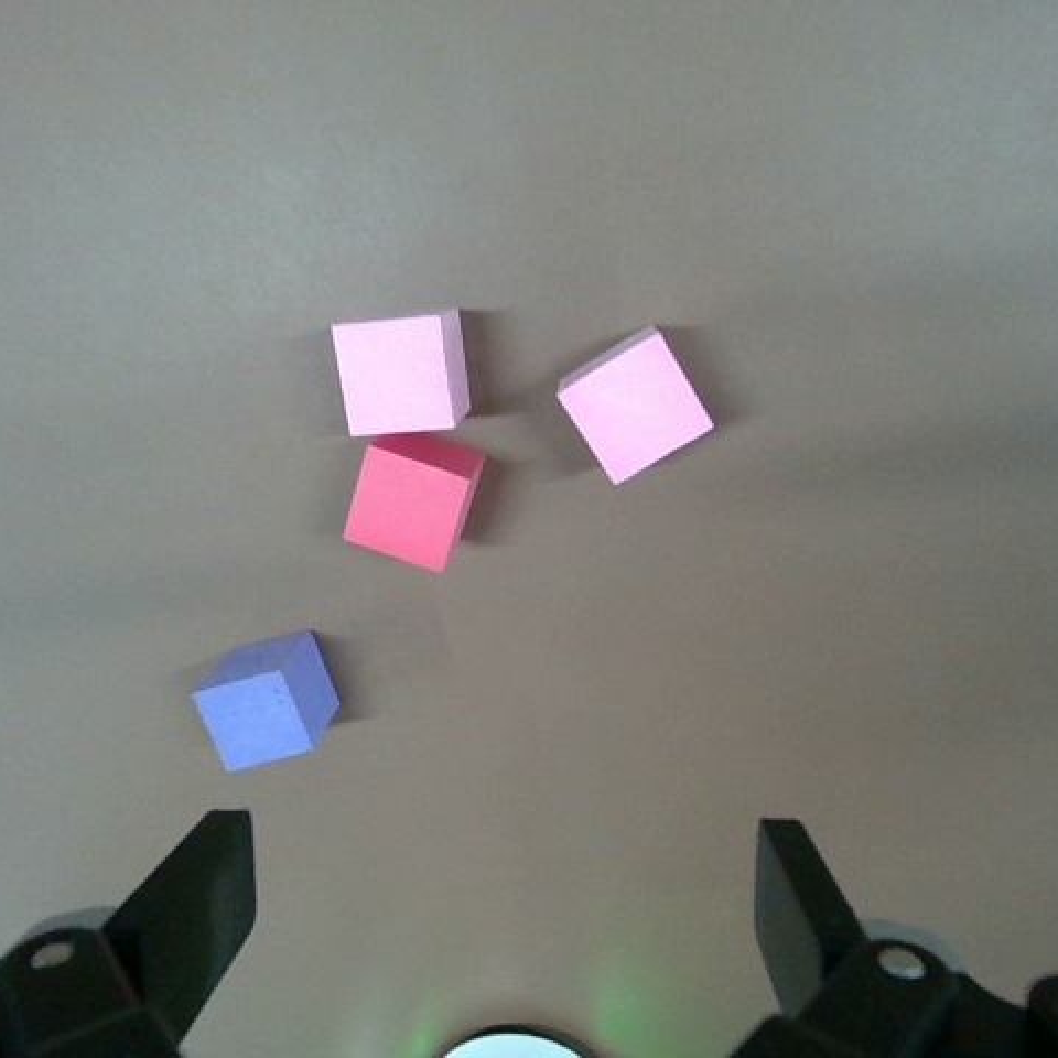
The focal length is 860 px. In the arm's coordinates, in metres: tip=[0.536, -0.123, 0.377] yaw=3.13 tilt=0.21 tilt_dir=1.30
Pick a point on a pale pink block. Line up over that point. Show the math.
Pale pink block: at (404, 380)
Going straight down, the gripper lands at: (575, 462)
Gap right in the image: about -0.088 m
Gap up in the image: about 0.059 m
Image right, in the arm's axes = (cos(yaw), sin(yaw)) = (cos(3.13), sin(3.13)) = (-1.000, 0.012)
Image up, in the arm's axes = (-sin(yaw), cos(yaw)) = (-0.012, -1.000)
Move = gap right * image right + gap up * image up = -0.088 * (-1.000, 0.012) + 0.059 * (-0.012, -1.000) = (0.087, -0.060) m
New position = tip + move = (0.536, -0.123) + (0.087, -0.060) = (0.623, -0.183) m
Length of the move = sqrt(0.087^2 + (-0.060)^2) = 0.106 m
Lined up already (within 0.02 m)? 0.106 >= 0.02, so no
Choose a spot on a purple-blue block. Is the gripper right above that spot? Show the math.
Purple-blue block: at (267, 704)
Going straight down, the gripper lands at: (575, 462)
Gap right in the image: about -0.190 m
Gap up in the image: about -0.137 m
Image right, in the arm's axes = (cos(yaw), sin(yaw)) = (cos(3.13), sin(3.13)) = (-1.000, 0.012)
Image up, in the arm's axes = (-sin(yaw), cos(yaw)) = (-0.012, -1.000)
Move = gap right * image right + gap up * image up = -0.190 * (-1.000, 0.012) + (-0.137) * (-0.012, -1.000) = (0.192, 0.135) m
New position = tip + move = (0.536, -0.123) + (0.192, 0.135) = (0.728, 0.012) m
Length of the move = sqrt(0.192^2 + 0.135^2) = 0.235 m
Lined up (within 0.02 m)? 0.235 >= 0.02, so no
